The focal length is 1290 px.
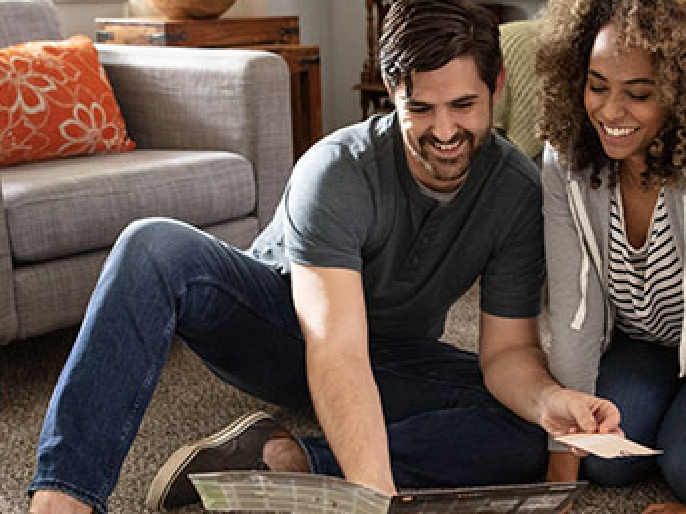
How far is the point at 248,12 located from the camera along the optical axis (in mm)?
4665

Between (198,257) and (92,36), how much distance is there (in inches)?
101

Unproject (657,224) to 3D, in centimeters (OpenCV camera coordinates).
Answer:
(47, -5, 188)

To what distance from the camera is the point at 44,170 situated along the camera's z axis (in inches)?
114

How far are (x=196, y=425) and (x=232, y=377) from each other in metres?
0.36

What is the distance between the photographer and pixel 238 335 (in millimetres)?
2029

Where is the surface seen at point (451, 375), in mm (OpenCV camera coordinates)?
(179, 195, 2106)

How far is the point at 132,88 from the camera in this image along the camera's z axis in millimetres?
3334

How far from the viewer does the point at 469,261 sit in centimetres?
197

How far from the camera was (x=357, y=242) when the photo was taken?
1873 millimetres

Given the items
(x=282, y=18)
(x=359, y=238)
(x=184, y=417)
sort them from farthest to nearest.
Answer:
(x=282, y=18)
(x=184, y=417)
(x=359, y=238)

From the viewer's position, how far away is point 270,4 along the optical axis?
15.9 ft

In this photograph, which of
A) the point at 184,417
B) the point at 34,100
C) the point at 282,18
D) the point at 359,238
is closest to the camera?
the point at 359,238

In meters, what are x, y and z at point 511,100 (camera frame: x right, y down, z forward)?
(0.47, -0.44, 3.59)

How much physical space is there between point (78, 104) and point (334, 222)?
145 centimetres

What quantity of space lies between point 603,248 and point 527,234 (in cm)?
12

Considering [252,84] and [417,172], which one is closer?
[417,172]

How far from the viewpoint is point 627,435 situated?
6.71 feet

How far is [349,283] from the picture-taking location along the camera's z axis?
6.00ft

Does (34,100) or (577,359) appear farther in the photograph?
(34,100)

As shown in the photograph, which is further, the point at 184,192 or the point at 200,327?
the point at 184,192

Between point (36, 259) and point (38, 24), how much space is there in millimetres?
1025

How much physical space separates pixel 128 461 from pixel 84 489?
1.84 feet
